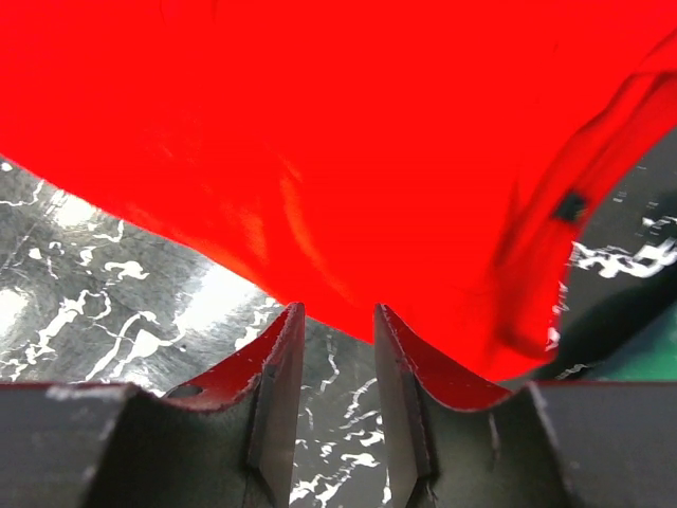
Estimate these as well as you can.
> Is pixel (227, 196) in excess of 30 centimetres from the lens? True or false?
False
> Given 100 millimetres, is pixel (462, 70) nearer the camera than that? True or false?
False
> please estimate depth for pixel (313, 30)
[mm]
About 196 millimetres
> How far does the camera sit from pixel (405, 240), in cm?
About 22 centimetres
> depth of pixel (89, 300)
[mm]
About 243 millimetres
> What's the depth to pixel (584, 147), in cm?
About 21 centimetres
